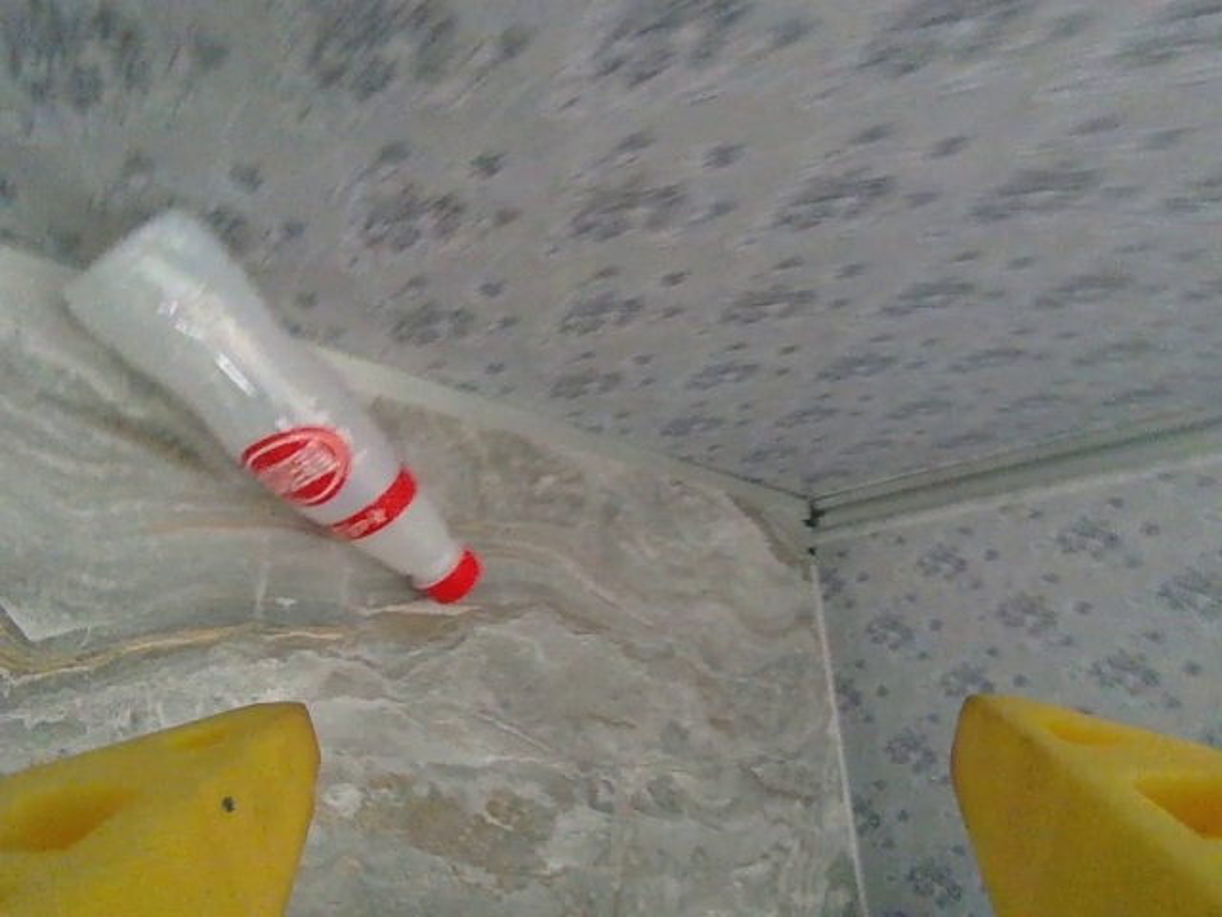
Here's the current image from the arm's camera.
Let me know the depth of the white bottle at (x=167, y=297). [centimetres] 25.6 cm
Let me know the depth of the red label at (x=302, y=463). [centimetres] 29.6 cm
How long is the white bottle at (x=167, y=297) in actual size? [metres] 0.201 m
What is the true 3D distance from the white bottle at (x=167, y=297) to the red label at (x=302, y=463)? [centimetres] 7.6 cm
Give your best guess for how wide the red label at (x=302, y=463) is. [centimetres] 3.9 cm
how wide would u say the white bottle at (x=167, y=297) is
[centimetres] 4.9 cm
